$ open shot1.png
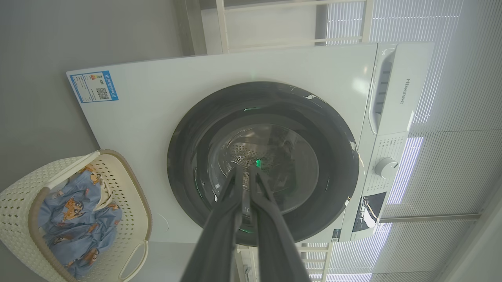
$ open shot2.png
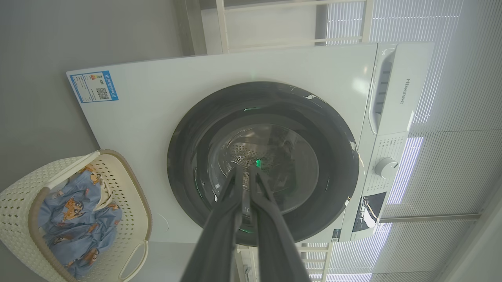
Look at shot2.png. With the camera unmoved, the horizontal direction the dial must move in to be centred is left.
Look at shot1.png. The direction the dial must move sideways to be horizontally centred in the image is left.
